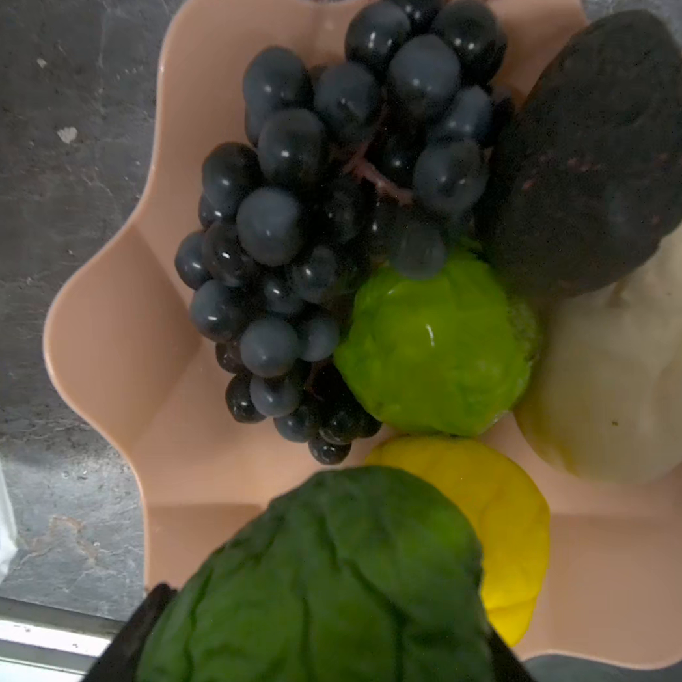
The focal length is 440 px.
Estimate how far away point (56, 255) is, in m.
0.189
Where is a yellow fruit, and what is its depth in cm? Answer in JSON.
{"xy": [479, 478], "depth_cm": 14.1}
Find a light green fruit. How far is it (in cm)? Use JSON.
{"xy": [436, 351], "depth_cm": 13.1}
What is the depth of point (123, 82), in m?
0.185
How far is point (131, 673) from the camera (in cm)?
6.8
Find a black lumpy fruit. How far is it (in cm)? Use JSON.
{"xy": [606, 150], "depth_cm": 9.9}
